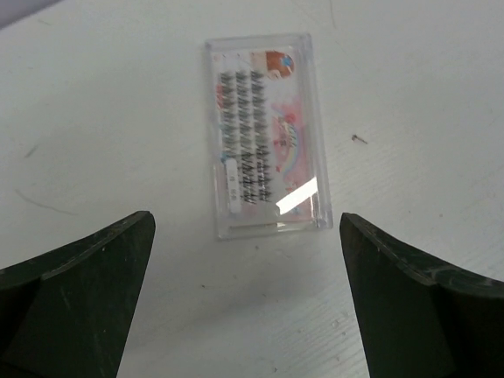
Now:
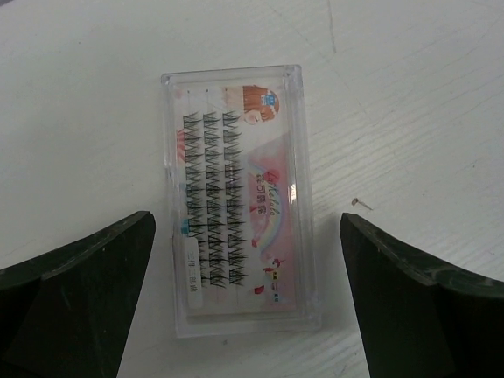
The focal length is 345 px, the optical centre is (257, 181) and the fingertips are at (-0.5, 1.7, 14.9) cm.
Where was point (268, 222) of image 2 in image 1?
[288, 153]
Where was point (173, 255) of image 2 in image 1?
[215, 178]
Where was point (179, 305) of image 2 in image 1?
[221, 218]
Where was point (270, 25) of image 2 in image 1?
[284, 7]
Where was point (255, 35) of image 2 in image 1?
[274, 14]
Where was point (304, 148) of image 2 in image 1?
[316, 98]
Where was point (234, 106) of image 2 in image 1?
[259, 66]
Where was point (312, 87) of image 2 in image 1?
[320, 53]
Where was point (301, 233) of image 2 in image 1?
[314, 160]
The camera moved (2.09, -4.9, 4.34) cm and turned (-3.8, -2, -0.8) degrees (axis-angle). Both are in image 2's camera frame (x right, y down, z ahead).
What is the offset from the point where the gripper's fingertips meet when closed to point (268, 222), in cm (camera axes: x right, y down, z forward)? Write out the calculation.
Match in image 1: (288, 153)
Lens distortion: small
With the camera's turn undone = (288, 153) rotated by (3.8, 2, 0.8) degrees = (301, 130)
Shift in y = 130 - 222 = -92 px
Pixels from centre = 130 - 181 = -51 px
Depth = (focal length * move down - pixels from centre * move ahead) / shift = (345 * (-4.9) - (-51) * 4.34) / (-92) = (-1690.5 - (-221.34)) / (-92) = -1469.16 / (-92) = 16.0 cm
Right of the camera = (x - centre x) * depth / focal length = (268 - 257) * 16.0 / 345 = 0.5 cm
Down from the camera = (y - centre y) * depth / focal length = (222 - 181) * 16.0 / 345 = 1.9 cm
From the fingertips = (right, down, depth) - fingertips = (0.5, 1.9, 16.0) - (-0.5, 1.7, 14.9) = (1.0, 0.2, 1.1) cm
If I closed now, would that point be between the fingertips? maybe
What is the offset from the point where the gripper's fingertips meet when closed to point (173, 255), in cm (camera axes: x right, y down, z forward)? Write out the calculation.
Match in image 1: (215, 178)
Lens distortion: small
With the camera's turn undone = (215, 178) rotated by (3.8, 2, 0.8) degrees = (227, 155)
Shift in y = 155 - 255 = -100 px
Pixels from centre = 155 - 181 = -26 px
Depth = (focal length * move down - pixels from centre * move ahead) / shift = (345 * (-4.9) - (-26) * 4.34) / (-100) = (-1690.5 - (-112.84)) / (-100) = -1577.66 / (-100) = 15.8 cm
Right of the camera = (x - centre x) * depth / focal length = (173 - 257) * 15.8 / 345 = -3.8 cm
Down from the camera = (y - centre y) * depth / focal length = (255 - 181) * 15.8 / 345 = 3.4 cm
From the fingertips = (right, down, depth) - fingertips = (-3.8, 3.4, 15.8) - (-0.5, 1.7, 14.9) = (-3.3, 1.7, 0.9) cm
If I closed now, would that point be between the fingertips? maybe
